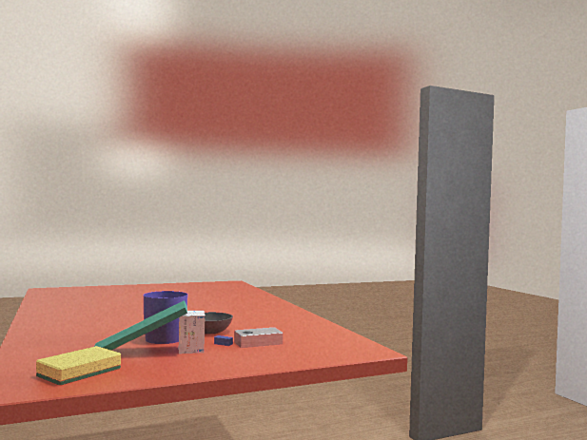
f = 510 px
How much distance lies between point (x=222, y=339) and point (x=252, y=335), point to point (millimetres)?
64
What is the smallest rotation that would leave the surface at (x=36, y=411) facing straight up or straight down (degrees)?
90
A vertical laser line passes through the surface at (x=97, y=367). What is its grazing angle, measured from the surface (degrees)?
1
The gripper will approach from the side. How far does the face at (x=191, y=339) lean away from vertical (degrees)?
0
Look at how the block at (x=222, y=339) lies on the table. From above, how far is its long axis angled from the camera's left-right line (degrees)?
22
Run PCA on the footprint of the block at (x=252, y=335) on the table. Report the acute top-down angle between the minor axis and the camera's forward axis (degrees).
22
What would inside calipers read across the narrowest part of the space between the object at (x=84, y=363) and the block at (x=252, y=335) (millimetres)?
238
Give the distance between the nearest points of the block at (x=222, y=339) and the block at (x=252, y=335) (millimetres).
7
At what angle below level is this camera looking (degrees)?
1
